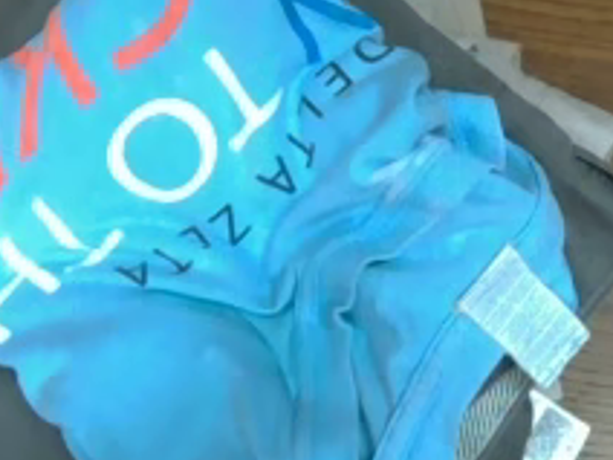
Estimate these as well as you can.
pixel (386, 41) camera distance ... 35 cm.
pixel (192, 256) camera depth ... 35 cm.
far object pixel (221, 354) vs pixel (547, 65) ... Pixel (547, 65).
